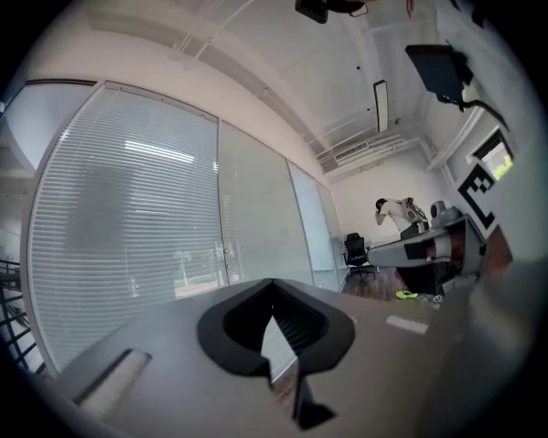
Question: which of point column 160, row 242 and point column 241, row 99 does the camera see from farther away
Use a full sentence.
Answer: Depth comparison of point column 160, row 242 and point column 241, row 99: the farther is point column 241, row 99.

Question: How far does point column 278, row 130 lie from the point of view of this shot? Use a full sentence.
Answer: From the lens, point column 278, row 130 is about 1.64 metres away.

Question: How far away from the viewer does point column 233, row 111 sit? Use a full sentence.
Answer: Measured from the camera, point column 233, row 111 is 1.01 metres away.

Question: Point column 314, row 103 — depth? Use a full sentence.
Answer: The distance from the camera to point column 314, row 103 is 1.63 metres.

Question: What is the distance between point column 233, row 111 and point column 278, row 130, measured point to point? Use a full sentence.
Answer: Point column 233, row 111 and point column 278, row 130 are 0.81 metres apart.

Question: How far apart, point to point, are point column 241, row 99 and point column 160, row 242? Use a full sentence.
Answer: Point column 160, row 242 lies at a distance from point column 241, row 99 of about 1.67 metres.

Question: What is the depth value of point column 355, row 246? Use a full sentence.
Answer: The distance from the camera to point column 355, row 246 is 2.41 metres.

